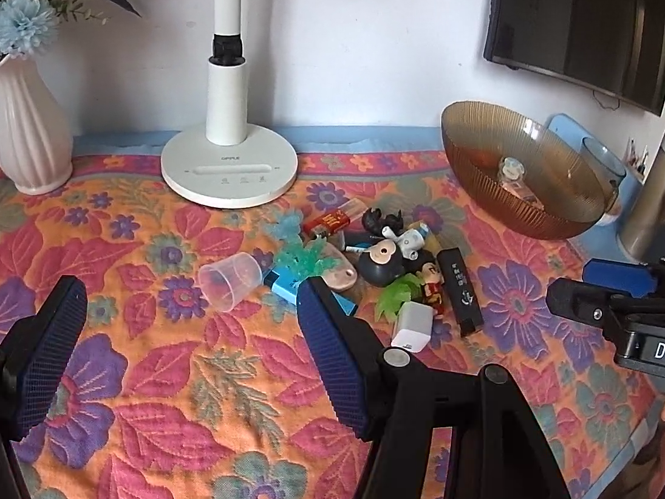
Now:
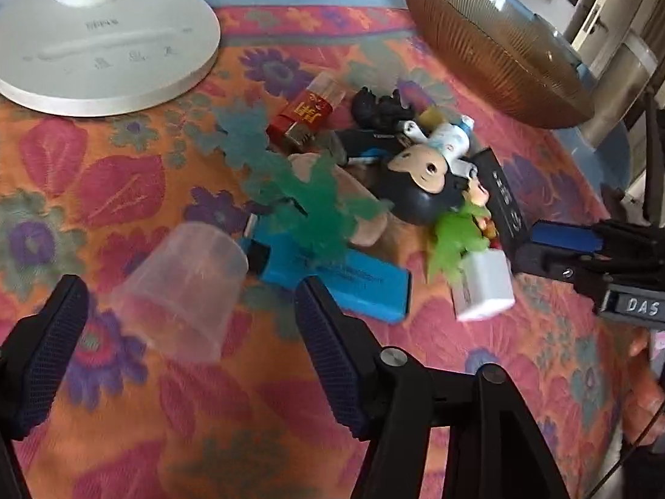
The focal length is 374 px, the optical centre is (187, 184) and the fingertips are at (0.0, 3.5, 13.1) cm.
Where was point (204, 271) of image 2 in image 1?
[244, 278]
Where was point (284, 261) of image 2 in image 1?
[285, 283]
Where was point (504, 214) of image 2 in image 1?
[457, 292]
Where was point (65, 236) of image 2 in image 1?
[187, 255]
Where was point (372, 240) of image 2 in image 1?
[342, 287]
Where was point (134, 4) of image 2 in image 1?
[250, 147]
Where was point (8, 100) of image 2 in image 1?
[173, 191]
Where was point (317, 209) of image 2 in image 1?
[305, 259]
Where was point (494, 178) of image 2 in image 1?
[453, 268]
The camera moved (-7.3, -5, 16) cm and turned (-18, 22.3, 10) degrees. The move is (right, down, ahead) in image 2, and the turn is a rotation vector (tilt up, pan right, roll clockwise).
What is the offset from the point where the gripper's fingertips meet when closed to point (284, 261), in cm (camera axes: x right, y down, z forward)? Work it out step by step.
Same point in image 1: (285, 283)
Lens distortion: small
With the camera's turn undone = (285, 283) rotated by (18, -22.3, -10) degrees = (141, 156)
Parallax in x = 141 - 284 = -143 px
Pixels from centre = 141 - 187 = -46 px
Depth = (focal length * move right - pixels from centre * move ahead) / parallax = (374 * (-7.3) - (-46) * 16) / (-143) = (-2730.2 - (-736)) / (-143) = -1994.2 / (-143) = 13.9 cm
Right of the camera ≈ 3.7 cm
Down from the camera ≈ 3.0 cm
From the fingertips = (right, down, depth) - fingertips = (3.7, 3.0, 13.9) - (0.0, 3.5, 13.1) = (3.7, -0.5, 0.8) cm
If I closed now, would that point be between the fingertips? maybe
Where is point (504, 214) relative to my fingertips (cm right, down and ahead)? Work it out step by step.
Same point in image 1: (457, 292)
Lens distortion: too large to triangulate
Depth by eye ≈ 16.4 cm
Right of the camera ≈ 19.0 cm
Down from the camera ≈ 1.8 cm
From the fingertips = (right, down, depth) - fingertips = (19.0, 1.8, 16.4) - (0.0, 3.5, 13.1) = (19.0, -1.7, 3.3) cm
If I closed now, would that point be between the fingertips? no
